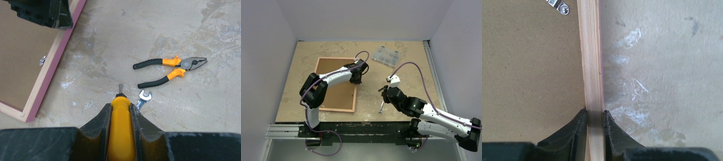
Give the straight-line distance between the board at (514,65) and the tool tip. Round it. Answer: 4 inches.
